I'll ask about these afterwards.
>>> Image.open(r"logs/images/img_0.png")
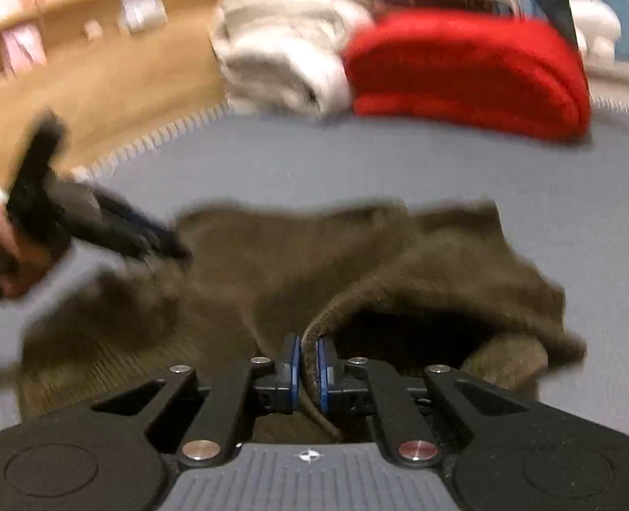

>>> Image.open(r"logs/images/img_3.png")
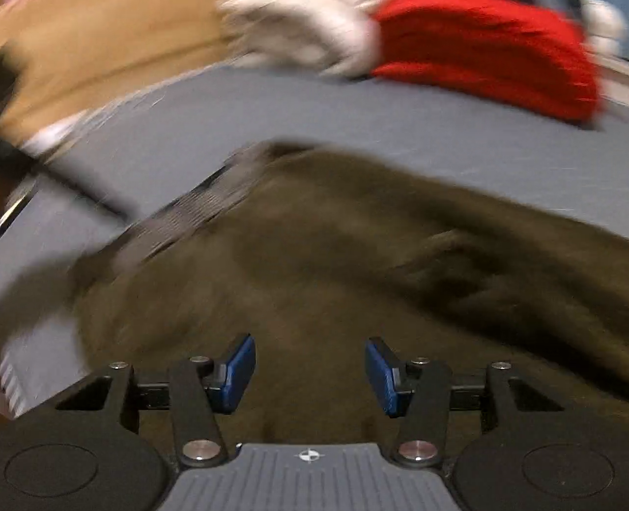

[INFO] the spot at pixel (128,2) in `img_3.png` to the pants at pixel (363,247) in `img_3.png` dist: 42.4 inches
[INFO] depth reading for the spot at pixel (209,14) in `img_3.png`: 40.5 inches
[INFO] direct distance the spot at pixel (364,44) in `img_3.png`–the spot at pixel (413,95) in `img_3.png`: 7.9 inches
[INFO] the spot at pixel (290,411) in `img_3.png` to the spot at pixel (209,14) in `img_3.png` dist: 50.1 inches
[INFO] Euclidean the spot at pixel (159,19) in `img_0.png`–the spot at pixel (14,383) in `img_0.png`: 46.1 inches
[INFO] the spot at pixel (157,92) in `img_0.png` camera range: 42.7 inches
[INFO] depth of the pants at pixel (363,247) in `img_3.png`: 12.8 inches
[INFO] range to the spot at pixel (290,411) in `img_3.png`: 8.8 inches
